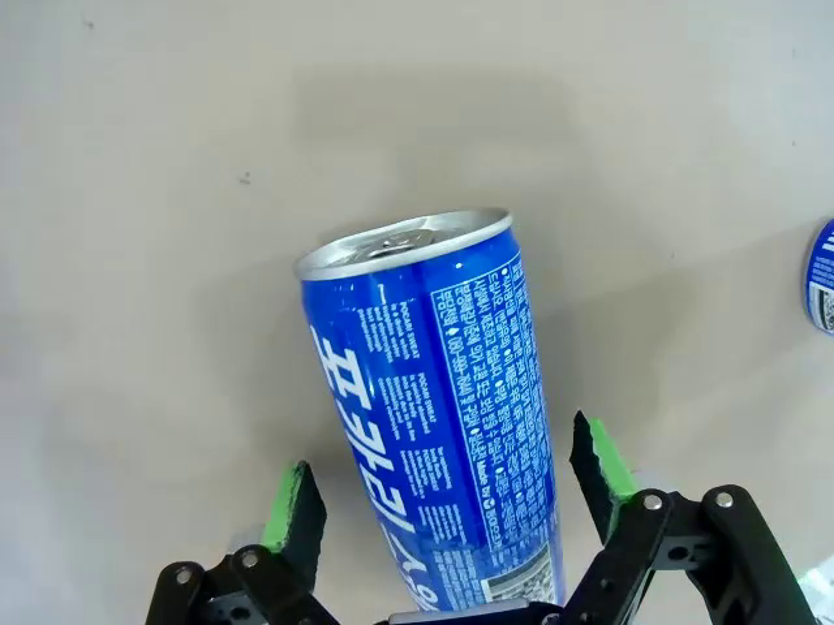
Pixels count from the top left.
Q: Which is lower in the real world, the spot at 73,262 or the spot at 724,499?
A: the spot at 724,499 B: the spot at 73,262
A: B
